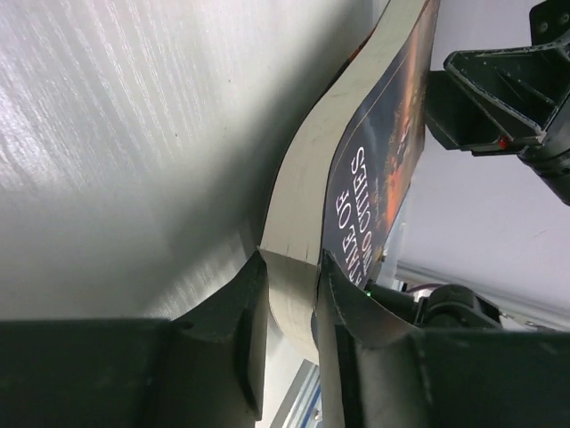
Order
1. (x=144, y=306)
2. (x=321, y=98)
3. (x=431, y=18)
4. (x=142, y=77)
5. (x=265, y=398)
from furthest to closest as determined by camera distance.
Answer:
1. (x=265, y=398)
2. (x=431, y=18)
3. (x=321, y=98)
4. (x=144, y=306)
5. (x=142, y=77)

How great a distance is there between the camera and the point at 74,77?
0.075m

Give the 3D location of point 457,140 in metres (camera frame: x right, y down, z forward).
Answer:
(0.146, -0.064, 0.300)

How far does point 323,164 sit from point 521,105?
18.8 centimetres

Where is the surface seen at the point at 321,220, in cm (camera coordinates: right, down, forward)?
(1.2, 0.2, 13.1)

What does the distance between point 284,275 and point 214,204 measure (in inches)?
1.50

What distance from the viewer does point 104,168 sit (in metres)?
0.087

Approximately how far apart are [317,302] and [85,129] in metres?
0.094

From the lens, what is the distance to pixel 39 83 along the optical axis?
69 millimetres

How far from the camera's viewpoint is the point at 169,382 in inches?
1.65

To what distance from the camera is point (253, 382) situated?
3.90 inches

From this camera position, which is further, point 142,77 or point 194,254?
point 194,254

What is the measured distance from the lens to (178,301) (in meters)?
0.128

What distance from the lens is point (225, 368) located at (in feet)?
0.206

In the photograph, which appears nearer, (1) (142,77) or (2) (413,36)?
(1) (142,77)

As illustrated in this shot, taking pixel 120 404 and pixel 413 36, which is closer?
pixel 120 404

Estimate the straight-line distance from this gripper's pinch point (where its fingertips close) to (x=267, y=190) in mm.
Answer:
39

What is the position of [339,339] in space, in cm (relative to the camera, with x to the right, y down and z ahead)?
(1.0, 2.4, 6.7)

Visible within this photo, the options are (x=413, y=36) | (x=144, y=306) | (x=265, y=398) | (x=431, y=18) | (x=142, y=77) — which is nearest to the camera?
(x=142, y=77)

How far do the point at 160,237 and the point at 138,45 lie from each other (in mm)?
56

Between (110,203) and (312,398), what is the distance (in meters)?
0.356

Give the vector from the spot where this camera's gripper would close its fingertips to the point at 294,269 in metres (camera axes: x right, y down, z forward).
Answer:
(0.001, 0.002, -0.018)

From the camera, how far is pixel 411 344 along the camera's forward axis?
3.6 cm

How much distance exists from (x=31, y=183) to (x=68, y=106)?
0.060 ft

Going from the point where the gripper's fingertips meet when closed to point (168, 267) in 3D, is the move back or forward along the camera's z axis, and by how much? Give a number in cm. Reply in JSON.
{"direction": "back", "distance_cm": 3.1}

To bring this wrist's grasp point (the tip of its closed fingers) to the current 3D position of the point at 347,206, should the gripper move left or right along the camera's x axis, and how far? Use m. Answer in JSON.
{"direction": "right", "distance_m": 0.026}

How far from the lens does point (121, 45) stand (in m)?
0.083
